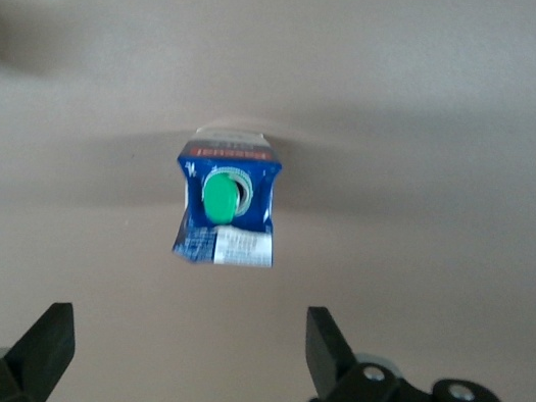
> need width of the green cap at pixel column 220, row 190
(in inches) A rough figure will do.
1
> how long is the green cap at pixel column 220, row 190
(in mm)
32
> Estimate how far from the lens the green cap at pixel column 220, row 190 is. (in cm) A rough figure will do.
25
